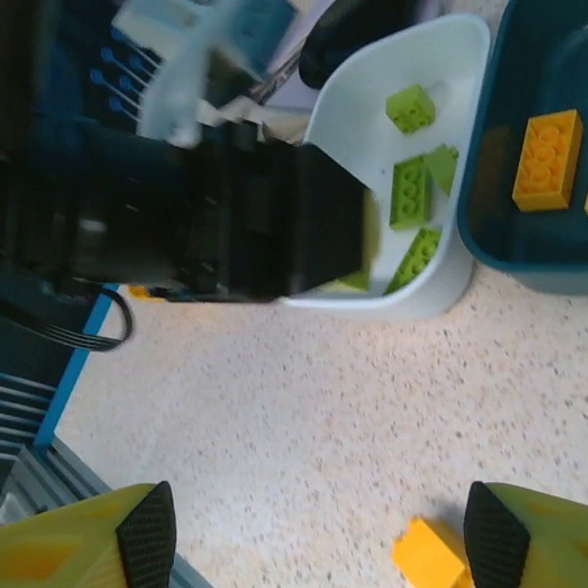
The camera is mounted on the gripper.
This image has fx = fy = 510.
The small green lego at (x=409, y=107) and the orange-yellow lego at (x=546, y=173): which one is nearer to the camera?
the orange-yellow lego
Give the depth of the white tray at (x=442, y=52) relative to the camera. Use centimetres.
around 41.7 cm
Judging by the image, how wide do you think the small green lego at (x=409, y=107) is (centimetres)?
around 3.7 cm
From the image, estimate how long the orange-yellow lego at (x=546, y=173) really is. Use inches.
around 2.7 in
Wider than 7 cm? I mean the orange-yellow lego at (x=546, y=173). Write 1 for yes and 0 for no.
0
